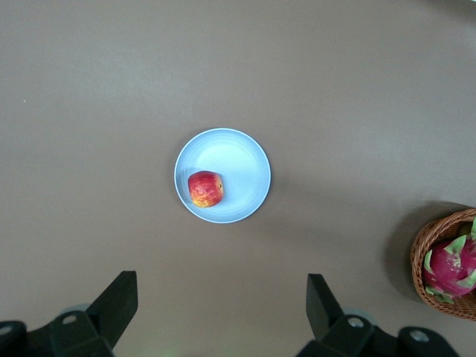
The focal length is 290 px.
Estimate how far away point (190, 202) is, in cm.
61.5
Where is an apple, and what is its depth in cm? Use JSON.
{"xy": [205, 186], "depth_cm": 55.4}
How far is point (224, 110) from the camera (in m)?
0.601
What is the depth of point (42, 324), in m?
0.673
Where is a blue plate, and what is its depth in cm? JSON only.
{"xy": [225, 152], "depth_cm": 60.7}
